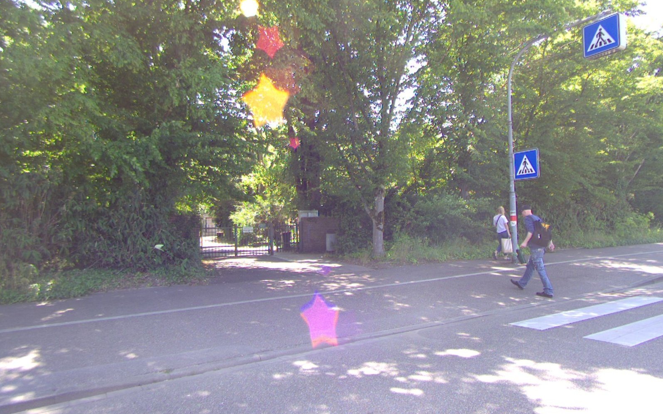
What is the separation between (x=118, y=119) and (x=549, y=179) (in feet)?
53.2

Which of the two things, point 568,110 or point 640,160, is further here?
point 640,160

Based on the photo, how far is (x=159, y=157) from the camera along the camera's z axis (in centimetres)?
889

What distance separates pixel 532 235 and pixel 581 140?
12979 mm

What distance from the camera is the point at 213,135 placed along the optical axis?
907 cm

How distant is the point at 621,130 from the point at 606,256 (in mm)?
13901

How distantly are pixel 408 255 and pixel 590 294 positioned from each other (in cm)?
481

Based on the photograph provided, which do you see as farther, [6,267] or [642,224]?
[642,224]

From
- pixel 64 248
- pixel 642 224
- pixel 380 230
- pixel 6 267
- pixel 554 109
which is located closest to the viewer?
pixel 6 267

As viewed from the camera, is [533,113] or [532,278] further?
[533,113]

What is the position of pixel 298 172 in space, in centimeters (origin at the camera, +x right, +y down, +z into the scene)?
(-184, -181, 2247)

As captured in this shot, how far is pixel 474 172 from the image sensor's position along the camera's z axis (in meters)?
15.2

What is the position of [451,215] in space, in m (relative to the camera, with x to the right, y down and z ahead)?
(3.88, 0.28, 13.55)

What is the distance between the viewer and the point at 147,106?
1064 centimetres

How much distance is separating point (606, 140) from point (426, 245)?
481 inches

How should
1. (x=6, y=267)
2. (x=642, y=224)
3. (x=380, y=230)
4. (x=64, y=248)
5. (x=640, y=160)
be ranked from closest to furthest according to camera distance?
(x=6, y=267) < (x=64, y=248) < (x=380, y=230) < (x=642, y=224) < (x=640, y=160)

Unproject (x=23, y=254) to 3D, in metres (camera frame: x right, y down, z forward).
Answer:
(-6.12, 0.92, 7.79)

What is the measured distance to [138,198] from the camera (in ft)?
29.5

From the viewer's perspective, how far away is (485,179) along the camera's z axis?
15.0 metres

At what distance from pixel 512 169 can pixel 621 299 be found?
17.4ft

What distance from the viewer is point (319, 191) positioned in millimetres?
20180

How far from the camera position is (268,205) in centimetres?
2768

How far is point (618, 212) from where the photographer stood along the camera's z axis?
69.6ft
